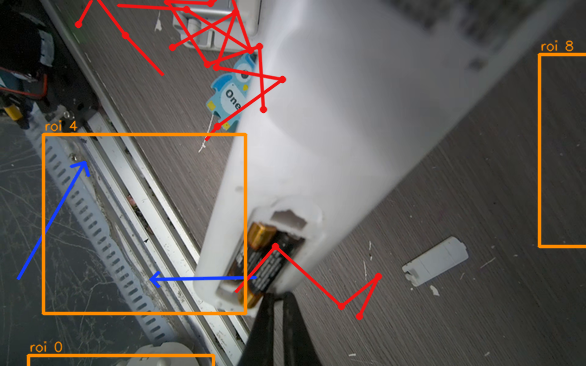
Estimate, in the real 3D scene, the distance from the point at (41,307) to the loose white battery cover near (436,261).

About 20.9 inches apart.

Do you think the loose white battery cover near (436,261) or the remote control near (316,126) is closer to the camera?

I'd say the remote control.

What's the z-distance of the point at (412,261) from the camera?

Its depth is about 8.6 inches.

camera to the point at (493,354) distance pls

The point at (493,354) sits about 8.5 inches away.

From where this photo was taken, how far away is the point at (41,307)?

Around 11.8 inches.

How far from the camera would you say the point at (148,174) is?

It's 10.2 inches away.

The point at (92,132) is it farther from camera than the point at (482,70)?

yep

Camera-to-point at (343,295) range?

Around 9.2 inches.

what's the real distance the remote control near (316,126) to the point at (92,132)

Roughly 13.7 inches.

